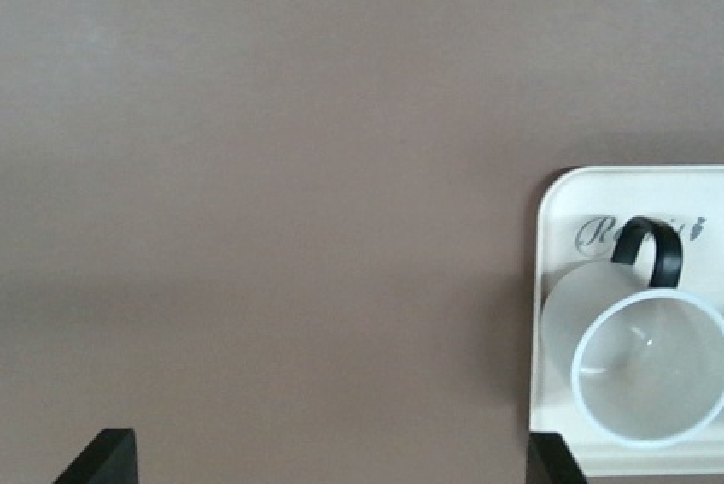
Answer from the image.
Where would you grab the cup at pixel (646, 356), its left or right side, to pull it in toward the middle of the image?
left
Sorting detections by x descending, would the cup at pixel (646, 356) come before or after an object sitting exactly at the image centre?
before
